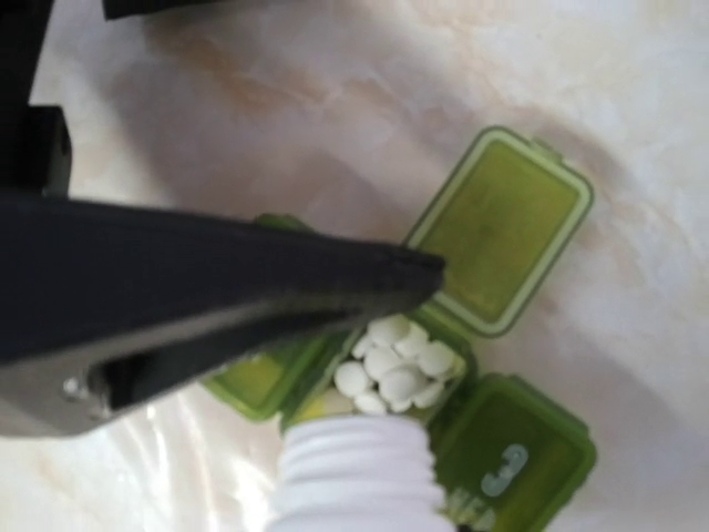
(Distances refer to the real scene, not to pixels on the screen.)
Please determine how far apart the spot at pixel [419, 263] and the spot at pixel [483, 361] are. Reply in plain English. About 1.9 inches.
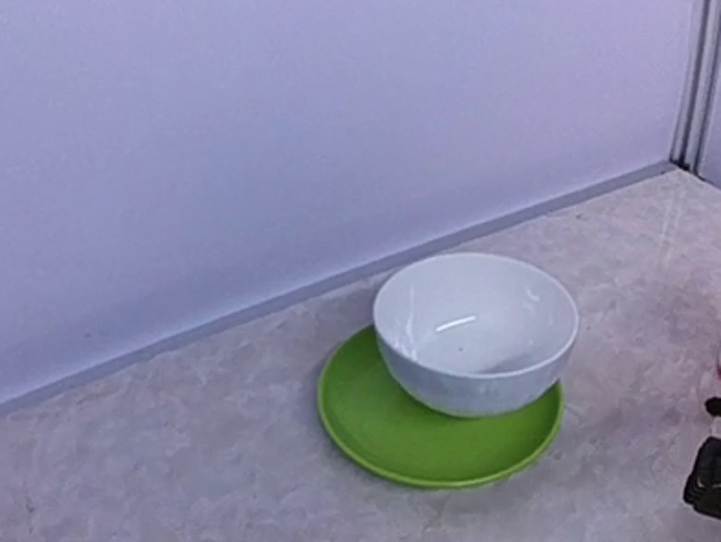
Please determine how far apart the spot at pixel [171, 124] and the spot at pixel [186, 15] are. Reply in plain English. About 2.9 inches.
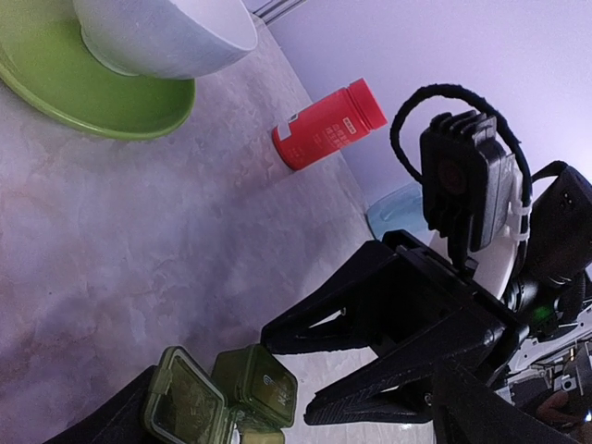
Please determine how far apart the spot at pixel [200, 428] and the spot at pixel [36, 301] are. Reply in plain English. About 2.7 inches.
